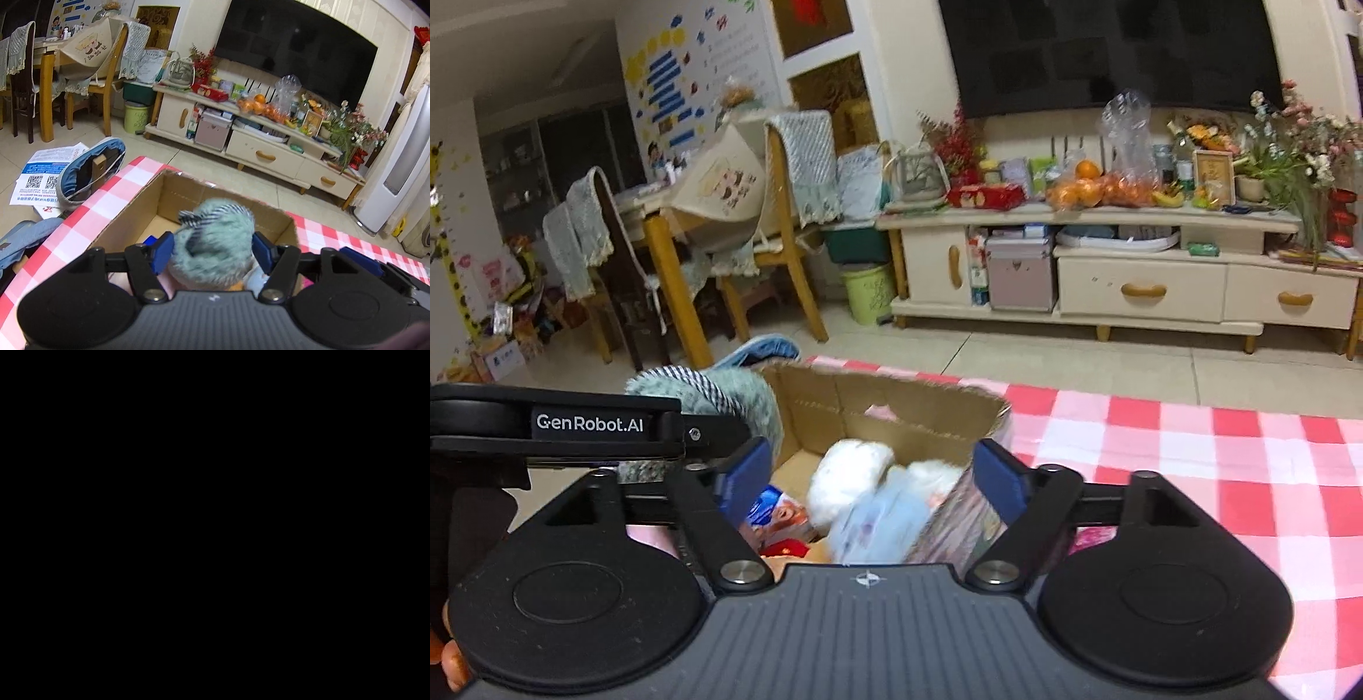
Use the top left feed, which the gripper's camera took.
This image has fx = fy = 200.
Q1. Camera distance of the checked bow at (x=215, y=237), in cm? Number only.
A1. 12.7

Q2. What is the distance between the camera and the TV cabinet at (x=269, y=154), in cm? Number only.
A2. 127.0

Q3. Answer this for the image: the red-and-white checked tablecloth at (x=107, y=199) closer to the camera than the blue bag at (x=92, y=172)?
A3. yes

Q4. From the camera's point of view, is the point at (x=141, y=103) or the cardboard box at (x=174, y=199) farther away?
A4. point at (x=141, y=103)

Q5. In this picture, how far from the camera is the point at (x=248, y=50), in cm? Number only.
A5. 114.0

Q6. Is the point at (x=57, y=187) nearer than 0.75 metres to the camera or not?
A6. yes

